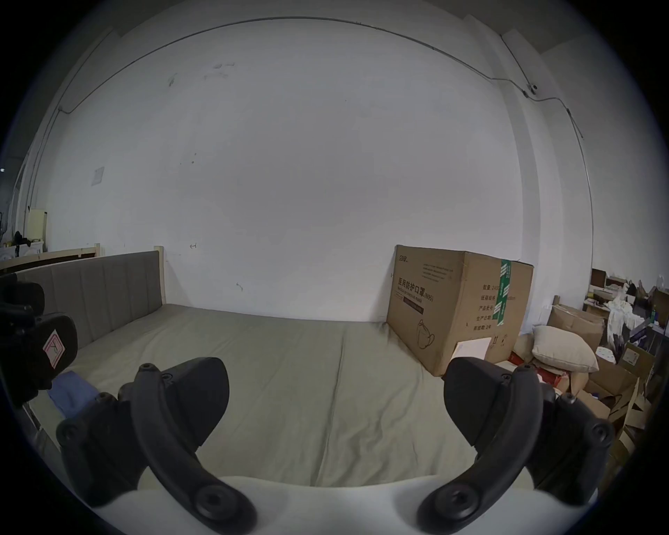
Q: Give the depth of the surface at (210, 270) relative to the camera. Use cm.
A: 106.1 centimeters
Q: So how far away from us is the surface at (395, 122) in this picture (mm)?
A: 1035 millimeters
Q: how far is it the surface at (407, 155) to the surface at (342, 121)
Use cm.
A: 46.5 centimeters
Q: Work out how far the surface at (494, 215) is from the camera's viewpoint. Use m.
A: 1.214 meters
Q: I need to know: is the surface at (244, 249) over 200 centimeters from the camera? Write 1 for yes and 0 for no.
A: 0
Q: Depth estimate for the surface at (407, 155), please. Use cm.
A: 108.1 centimeters
